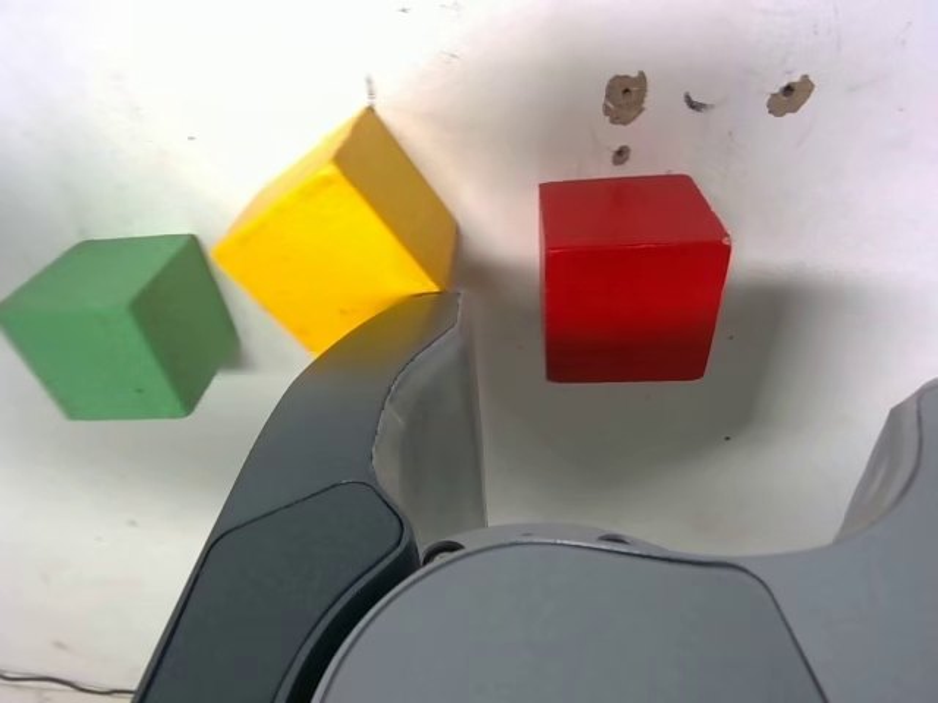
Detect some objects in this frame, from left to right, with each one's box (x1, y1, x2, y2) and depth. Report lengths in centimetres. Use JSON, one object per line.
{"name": "green cube", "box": [0, 234, 237, 420], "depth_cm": 14.7}
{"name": "yellow cube", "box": [213, 108, 456, 354], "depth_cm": 12.6}
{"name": "red cube", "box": [539, 174, 731, 382], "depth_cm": 12.5}

